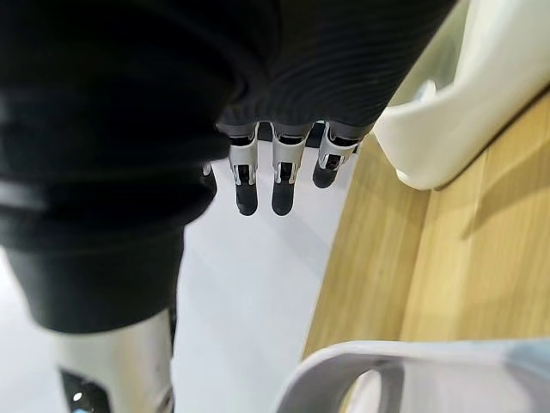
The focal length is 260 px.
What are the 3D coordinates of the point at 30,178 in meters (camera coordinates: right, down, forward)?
(-0.037, -0.006, 0.040)

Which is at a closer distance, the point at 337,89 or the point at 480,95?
the point at 337,89

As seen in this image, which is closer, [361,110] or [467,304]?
[361,110]

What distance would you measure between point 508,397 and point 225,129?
0.134 metres

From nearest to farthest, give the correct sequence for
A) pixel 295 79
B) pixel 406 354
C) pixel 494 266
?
pixel 295 79
pixel 406 354
pixel 494 266

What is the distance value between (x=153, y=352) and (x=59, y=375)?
0.019 m

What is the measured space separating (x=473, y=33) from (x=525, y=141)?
7.7 centimetres

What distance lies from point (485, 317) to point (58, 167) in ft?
0.532

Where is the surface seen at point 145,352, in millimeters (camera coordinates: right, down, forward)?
(-29, 32, 60)

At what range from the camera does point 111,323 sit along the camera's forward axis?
5.2 centimetres

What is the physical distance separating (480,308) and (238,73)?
0.146m

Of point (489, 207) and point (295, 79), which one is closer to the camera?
point (295, 79)

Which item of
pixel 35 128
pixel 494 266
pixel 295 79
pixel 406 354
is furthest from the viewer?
pixel 494 266

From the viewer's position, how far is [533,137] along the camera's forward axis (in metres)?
0.119

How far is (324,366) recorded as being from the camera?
0.134m

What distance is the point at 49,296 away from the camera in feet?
0.154

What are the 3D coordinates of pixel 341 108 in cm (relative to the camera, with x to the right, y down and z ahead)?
(2.1, -3.1, 7.4)

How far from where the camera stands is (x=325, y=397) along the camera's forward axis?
150 mm

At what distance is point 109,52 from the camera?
37 millimetres

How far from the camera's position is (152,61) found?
4.0cm

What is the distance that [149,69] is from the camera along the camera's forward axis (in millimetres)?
40

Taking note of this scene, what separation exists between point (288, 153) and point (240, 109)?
0.063 meters

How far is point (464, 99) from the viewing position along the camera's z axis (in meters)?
0.131
